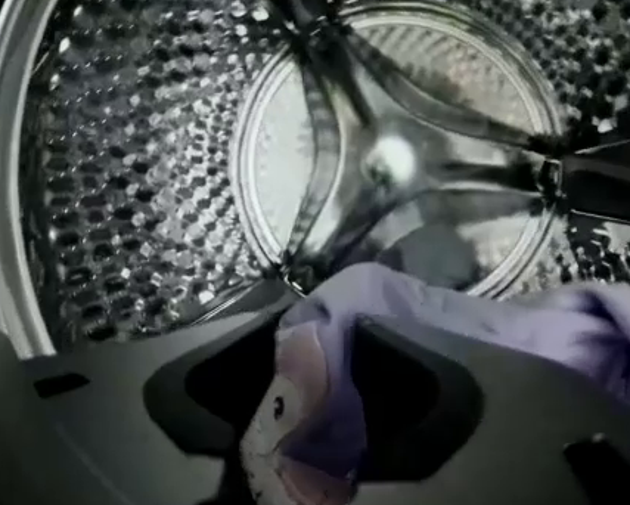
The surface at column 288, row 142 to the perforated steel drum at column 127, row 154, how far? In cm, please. 23.9 centimeters
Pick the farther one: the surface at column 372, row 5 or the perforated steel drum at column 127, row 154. the surface at column 372, row 5
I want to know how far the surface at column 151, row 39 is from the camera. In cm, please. 13.5 centimeters
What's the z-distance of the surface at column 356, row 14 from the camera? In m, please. 0.231 meters
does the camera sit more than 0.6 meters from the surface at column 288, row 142 no
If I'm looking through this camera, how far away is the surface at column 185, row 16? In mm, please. 143 millimeters
